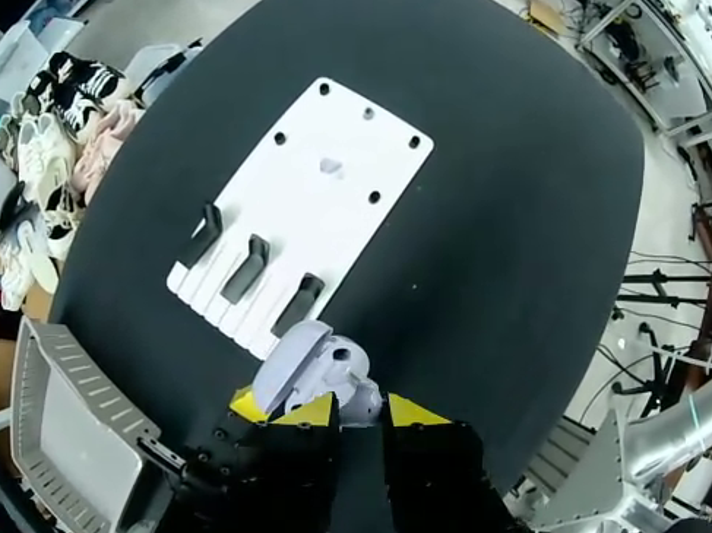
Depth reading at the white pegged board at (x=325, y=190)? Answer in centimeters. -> 30.9 cm
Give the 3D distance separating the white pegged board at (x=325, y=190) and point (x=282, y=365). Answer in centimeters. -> 22.3 cm
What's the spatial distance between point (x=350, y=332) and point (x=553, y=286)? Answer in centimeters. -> 25.9 cm
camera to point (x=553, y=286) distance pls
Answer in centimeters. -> 33.1 cm
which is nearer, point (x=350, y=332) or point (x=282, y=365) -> Point (x=282, y=365)
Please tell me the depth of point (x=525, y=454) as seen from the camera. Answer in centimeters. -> 31.6 cm
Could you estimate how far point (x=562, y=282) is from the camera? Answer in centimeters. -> 33.3 cm
